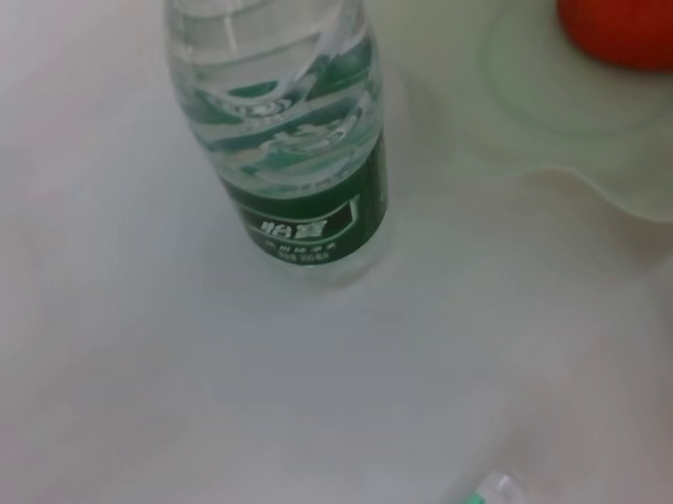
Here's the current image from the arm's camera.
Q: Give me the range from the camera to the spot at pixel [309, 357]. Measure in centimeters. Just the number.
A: 25.5
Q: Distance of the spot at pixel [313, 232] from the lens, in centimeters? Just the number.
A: 21.5
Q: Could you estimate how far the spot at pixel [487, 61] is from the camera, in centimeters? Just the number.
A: 30.3
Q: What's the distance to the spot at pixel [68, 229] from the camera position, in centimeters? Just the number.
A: 28.9
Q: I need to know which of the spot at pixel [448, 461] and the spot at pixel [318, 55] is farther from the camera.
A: spot at pixel [448, 461]
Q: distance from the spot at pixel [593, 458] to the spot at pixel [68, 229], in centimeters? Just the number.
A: 23.7
